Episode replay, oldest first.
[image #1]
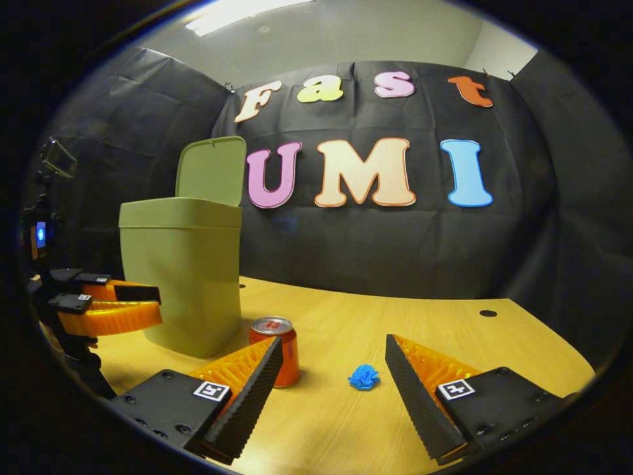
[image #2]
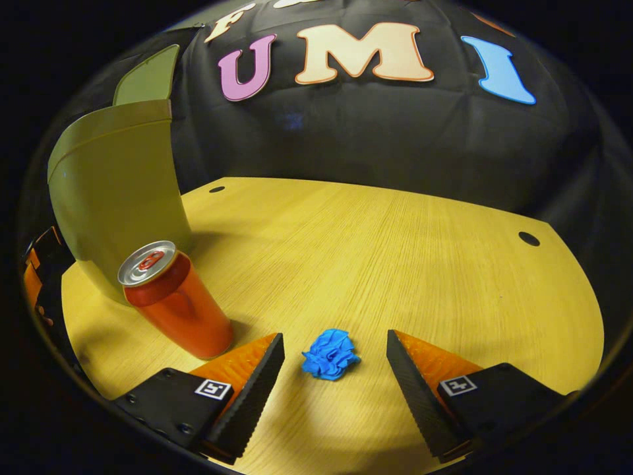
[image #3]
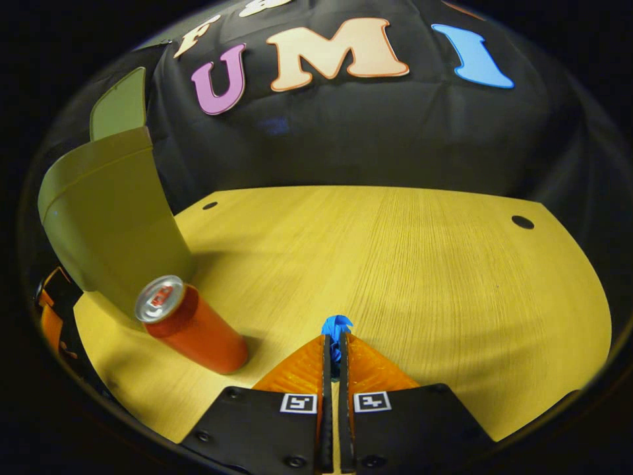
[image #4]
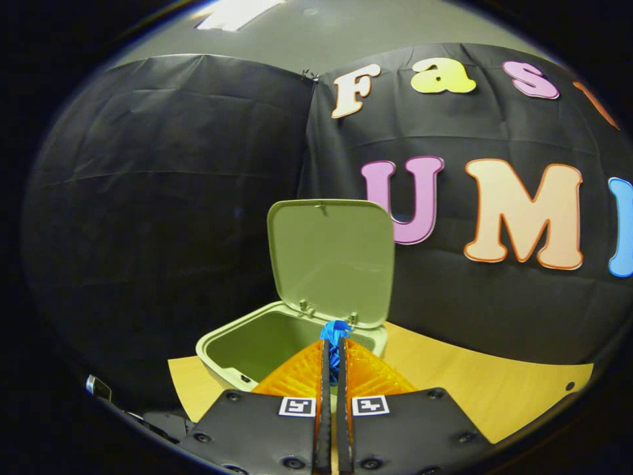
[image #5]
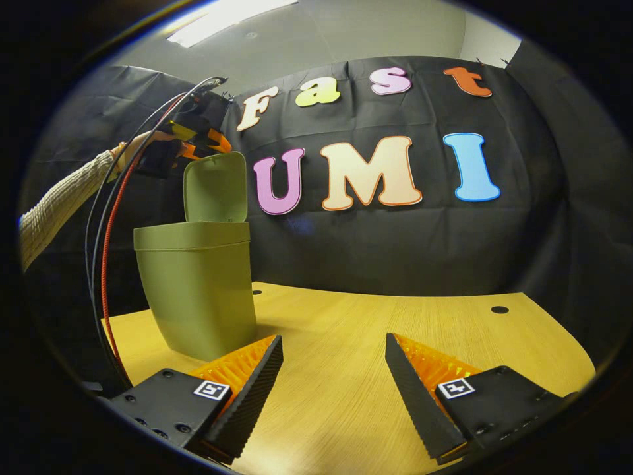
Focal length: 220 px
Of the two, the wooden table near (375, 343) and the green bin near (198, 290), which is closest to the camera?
Pretty sure it's the green bin.
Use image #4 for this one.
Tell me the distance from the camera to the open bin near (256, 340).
Approximately 30.8 cm.
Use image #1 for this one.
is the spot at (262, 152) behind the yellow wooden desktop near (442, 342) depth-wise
yes
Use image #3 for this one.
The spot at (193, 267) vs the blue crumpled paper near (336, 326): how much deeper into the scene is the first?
Depth difference is 18.2 cm.
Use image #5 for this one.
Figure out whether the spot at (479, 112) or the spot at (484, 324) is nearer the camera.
That's the spot at (484, 324).
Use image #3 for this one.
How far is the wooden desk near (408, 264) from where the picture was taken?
The depth is 26.6 cm.
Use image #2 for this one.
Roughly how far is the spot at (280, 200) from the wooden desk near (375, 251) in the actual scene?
Approximately 30.4 cm.
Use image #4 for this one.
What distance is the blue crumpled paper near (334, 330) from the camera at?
The camera is 13.9 cm from the blue crumpled paper near (334, 330).
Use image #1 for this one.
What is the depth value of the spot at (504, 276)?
The camera is 52.4 cm from the spot at (504, 276).
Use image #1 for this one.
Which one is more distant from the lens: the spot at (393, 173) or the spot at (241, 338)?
That would be the spot at (393, 173).
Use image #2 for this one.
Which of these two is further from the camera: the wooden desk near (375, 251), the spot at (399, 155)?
The spot at (399, 155).
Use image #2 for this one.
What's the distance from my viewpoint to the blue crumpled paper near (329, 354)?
Somewhere near 14.0 cm.
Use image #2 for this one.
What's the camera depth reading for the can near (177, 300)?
11.2 cm, roughly.
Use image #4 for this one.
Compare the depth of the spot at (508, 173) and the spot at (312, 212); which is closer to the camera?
Looks like the spot at (312, 212).
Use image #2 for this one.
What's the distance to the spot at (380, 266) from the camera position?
Roughly 26.1 cm.
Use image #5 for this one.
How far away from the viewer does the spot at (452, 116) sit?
Around 56.1 cm.
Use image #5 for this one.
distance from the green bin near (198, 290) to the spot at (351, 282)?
approx 60.5 cm
